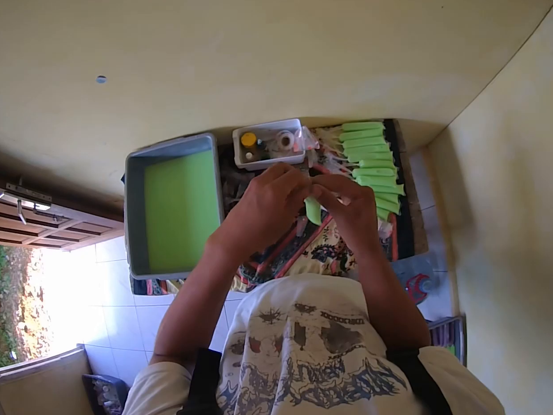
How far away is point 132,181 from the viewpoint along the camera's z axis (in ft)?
2.49

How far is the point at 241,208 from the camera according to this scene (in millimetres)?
341

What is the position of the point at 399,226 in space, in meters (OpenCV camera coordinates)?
(0.378, 0.057, 0.777)

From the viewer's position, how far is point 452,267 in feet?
3.40

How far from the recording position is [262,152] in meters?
0.81

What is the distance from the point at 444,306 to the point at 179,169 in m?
1.31

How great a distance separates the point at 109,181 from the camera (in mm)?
925

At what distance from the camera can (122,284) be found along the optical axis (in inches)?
63.13

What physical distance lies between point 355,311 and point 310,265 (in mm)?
355

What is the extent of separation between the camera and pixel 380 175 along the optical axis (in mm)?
770

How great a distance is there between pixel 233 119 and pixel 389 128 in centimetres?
51.0

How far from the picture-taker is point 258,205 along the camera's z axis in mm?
332

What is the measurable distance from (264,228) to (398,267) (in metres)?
1.04

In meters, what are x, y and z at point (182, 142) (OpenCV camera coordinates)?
(-0.280, -0.193, 0.769)

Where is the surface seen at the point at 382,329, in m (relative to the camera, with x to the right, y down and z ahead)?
(0.177, 0.205, 0.402)

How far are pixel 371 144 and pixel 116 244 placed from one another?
1793 mm

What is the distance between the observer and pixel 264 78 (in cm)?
78.2

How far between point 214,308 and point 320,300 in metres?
0.18
